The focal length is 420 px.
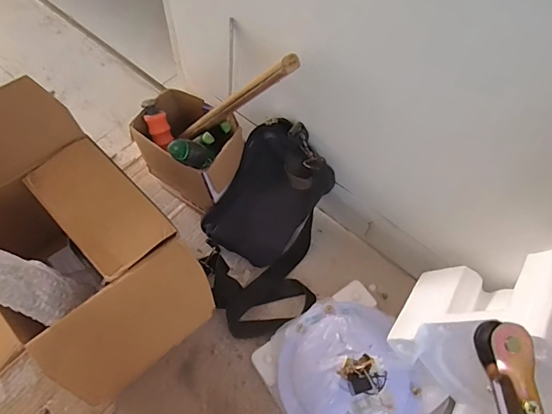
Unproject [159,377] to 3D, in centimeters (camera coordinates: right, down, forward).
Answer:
(-16.6, 24.3, 60.8)

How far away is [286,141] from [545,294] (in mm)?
368

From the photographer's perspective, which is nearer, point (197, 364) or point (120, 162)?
point (197, 364)

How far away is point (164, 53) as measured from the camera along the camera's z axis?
896mm

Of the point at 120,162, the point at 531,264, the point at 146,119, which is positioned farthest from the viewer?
the point at 120,162

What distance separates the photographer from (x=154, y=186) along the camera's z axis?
2.482 ft

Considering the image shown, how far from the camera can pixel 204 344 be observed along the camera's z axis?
0.63m

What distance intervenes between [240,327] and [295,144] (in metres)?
0.28

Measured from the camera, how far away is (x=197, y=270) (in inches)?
20.18

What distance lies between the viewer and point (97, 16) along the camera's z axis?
3.155ft

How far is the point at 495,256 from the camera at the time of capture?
54.5 centimetres

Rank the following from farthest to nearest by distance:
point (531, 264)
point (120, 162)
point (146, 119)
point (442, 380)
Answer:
point (120, 162) > point (146, 119) > point (442, 380) > point (531, 264)

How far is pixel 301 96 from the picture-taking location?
627mm

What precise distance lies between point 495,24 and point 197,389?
633 millimetres

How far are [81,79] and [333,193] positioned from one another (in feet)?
1.91

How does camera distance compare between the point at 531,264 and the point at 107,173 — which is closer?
the point at 531,264

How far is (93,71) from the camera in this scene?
0.89m

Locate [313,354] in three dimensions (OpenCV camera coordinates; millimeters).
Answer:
(50, 198, 568)

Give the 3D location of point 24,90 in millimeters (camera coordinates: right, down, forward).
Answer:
(-309, -143, 524)

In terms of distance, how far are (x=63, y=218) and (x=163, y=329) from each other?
19.3cm

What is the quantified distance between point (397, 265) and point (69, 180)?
503 mm

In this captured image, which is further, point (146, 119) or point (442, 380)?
point (146, 119)

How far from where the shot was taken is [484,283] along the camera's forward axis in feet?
1.81
